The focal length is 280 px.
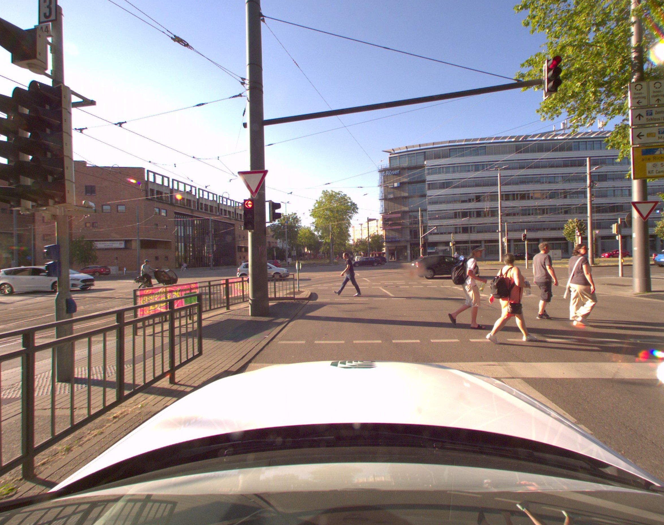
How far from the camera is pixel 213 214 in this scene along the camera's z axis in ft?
253

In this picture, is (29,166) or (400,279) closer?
(29,166)

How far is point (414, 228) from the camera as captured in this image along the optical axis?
62382 mm

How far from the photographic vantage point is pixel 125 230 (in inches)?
2179

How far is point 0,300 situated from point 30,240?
63.2 meters

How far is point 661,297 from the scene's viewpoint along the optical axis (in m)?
8.42

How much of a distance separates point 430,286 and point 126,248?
70.2 metres

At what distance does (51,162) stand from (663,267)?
33.7 meters

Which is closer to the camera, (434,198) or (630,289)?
(630,289)

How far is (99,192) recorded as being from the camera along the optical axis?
5485cm

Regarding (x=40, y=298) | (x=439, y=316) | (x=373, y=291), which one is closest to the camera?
(x=439, y=316)

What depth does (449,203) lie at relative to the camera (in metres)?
57.4

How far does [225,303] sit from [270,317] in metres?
3.85

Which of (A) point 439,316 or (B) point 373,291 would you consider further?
(B) point 373,291

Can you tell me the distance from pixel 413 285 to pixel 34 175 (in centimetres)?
1332

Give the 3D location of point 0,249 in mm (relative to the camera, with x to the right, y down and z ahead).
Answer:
(-54160, -2219, 48990)

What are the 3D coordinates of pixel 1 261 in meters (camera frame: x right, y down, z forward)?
(-64.59, -0.21, 58.56)

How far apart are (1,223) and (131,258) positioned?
80.1 ft

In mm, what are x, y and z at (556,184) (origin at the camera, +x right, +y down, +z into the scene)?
(46841, -15910, 53853)

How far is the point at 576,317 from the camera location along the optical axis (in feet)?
18.4

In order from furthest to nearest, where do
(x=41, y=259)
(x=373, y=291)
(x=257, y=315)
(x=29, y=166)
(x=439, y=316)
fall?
(x=41, y=259), (x=373, y=291), (x=257, y=315), (x=439, y=316), (x=29, y=166)

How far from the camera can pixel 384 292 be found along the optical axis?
11703mm

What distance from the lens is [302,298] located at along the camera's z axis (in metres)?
10.4
